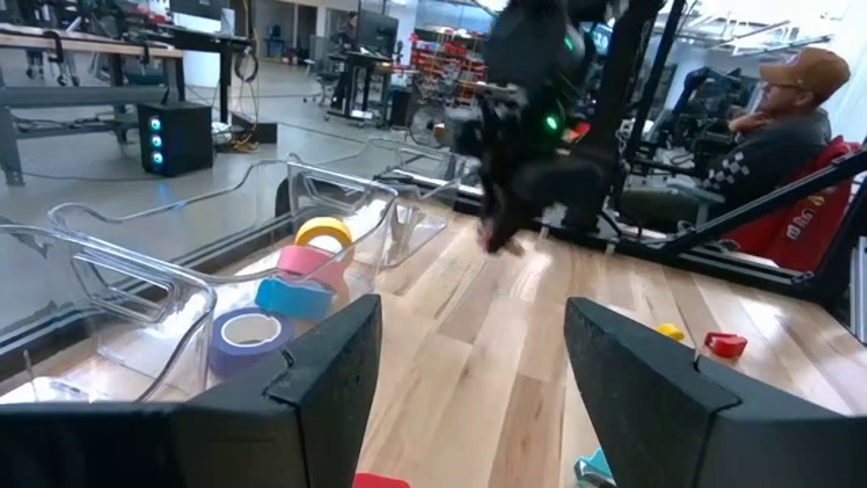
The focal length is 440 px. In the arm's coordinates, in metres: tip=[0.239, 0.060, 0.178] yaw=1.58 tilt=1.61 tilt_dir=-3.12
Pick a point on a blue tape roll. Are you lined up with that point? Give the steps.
Blue tape roll: pixel (300, 300)
Where the gripper would land if lowered straight down: below the picture
Gap right in the picture ≈ -0.108 m
Gap up in the picture ≈ 0.235 m
Picture right, in the arm's axes = (cos(yaw), sin(yaw)) = (cos(1.58), sin(1.58)) = (-0.009, 1.000)
Picture up, in the arm's axes = (-sin(yaw), cos(yaw)) = (-1.000, -0.009)
Move = gap right · picture right + gap up · picture up = -0.108 · (-0.009, 1.000) + 0.235 · (-1.000, -0.009) = (-0.234, -0.110) m
Target = tip + move = (0.239, 0.060) + (-0.234, -0.110) = (0.005, -0.050) m
Length of the move = √((-0.234)² + (-0.110)²) = 0.259 m
Lined up (within 0.02 m)? 0.259 ≥ 0.02, so no
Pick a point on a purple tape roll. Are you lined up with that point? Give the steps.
Purple tape roll: pixel (251, 332)
Where the gripper would land if lowered straight down: below the picture
Gap right in the picture ≈ -0.133 m
Gap up in the picture ≈ 0.198 m
Picture right, in the arm's axes = (cos(yaw), sin(yaw)) = (cos(1.58), sin(1.58)) = (-0.009, 1.000)
Picture up, in the arm's axes = (-sin(yaw), cos(yaw)) = (-1.000, -0.009)
Move = gap right · picture right + gap up · picture up = -0.133 · (-0.009, 1.000) + 0.198 · (-1.000, -0.009) = (-0.197, -0.135) m
Target = tip + move = (0.239, 0.060) + (-0.197, -0.135) = (0.042, -0.075) m
Length of the move = √((-0.197)² + (-0.135)²) = 0.239 m
Lined up (within 0.02 m)? 0.239 ≥ 0.02, so no
